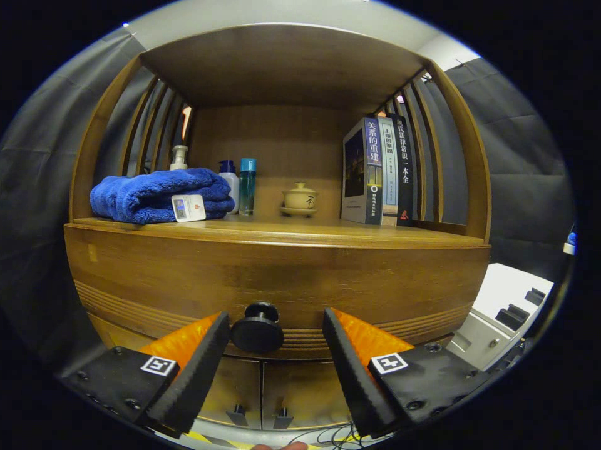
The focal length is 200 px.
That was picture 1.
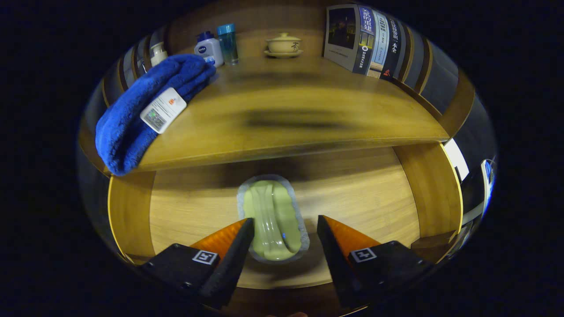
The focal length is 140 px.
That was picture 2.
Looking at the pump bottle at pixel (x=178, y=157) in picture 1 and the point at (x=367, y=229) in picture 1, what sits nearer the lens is the point at (x=367, y=229) in picture 1.
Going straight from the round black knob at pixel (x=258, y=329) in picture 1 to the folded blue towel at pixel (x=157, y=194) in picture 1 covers seventeen centimetres.
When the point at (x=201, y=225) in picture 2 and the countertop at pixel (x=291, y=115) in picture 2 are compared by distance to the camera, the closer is the countertop at pixel (x=291, y=115) in picture 2.
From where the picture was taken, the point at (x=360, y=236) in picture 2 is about nine centimetres away.
